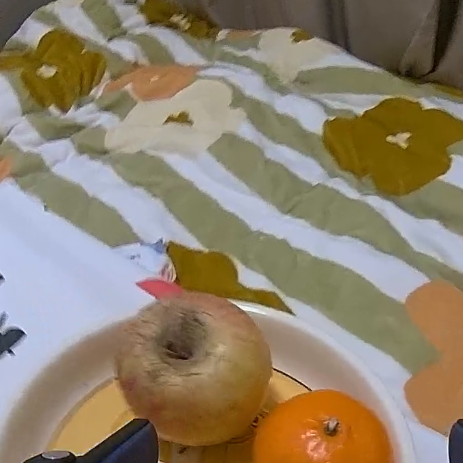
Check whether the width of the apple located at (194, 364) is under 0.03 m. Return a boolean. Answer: False
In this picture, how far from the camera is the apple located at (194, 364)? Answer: 21.3 cm
